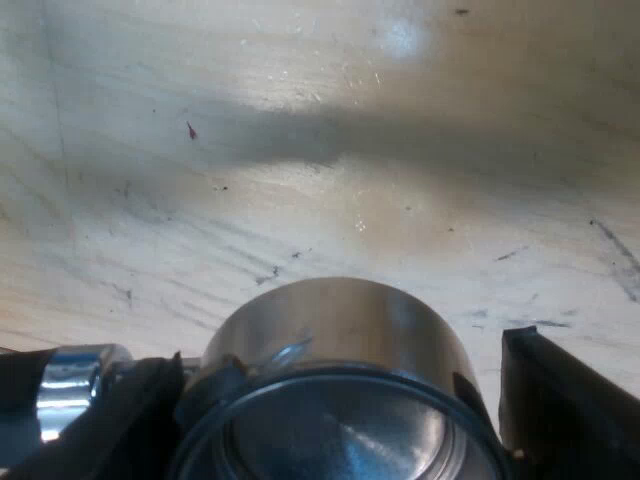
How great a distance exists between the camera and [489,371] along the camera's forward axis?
0.793ft

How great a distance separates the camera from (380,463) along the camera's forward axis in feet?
0.386

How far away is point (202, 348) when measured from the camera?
0.877 ft

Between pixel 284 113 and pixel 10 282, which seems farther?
pixel 10 282

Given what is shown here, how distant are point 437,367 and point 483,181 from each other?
0.126 metres

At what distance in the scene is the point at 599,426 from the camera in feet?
0.259

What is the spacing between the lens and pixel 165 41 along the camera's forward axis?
0.695 ft

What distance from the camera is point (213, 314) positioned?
25.8 cm

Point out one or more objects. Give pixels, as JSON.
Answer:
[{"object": "bright metal lug", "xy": [68, 385]}]

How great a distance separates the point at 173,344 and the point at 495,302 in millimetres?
139

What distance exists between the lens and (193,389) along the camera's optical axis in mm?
95

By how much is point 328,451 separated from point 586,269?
13.9cm

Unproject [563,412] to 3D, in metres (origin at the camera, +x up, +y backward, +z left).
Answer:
(-0.023, -0.088, -0.034)

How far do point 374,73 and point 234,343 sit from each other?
0.417 feet

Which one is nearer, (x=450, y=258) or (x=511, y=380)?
(x=511, y=380)

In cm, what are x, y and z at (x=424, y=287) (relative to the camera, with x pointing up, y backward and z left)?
(-1.4, -23.2, -3.6)

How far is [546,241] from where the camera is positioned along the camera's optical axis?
0.214m

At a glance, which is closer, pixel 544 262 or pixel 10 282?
pixel 544 262
